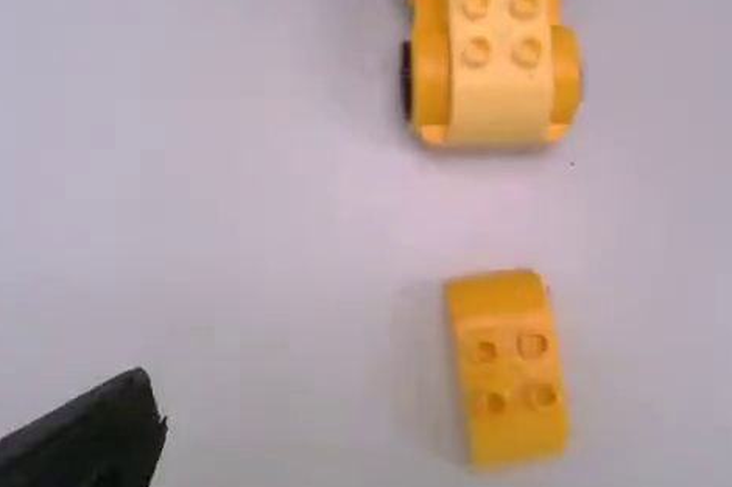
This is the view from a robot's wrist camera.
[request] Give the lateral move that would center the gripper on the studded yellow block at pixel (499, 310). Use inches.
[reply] right 0.6 inches
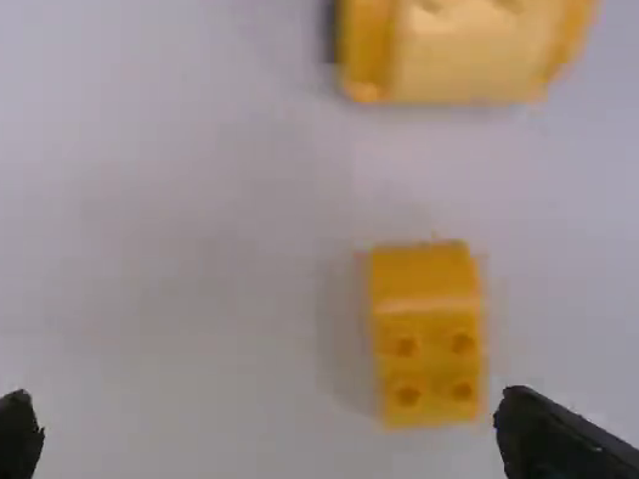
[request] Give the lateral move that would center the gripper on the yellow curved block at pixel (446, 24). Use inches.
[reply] right 1.5 inches
